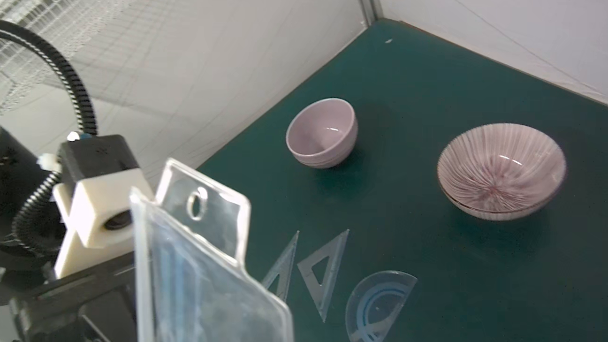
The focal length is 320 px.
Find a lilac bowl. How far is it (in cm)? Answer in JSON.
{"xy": [321, 134], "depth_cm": 55.3}
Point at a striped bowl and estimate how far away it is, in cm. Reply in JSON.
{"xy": [502, 164], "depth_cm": 37.1}
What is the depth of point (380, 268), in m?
0.40
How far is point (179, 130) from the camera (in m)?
0.69
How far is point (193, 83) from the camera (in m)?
0.65
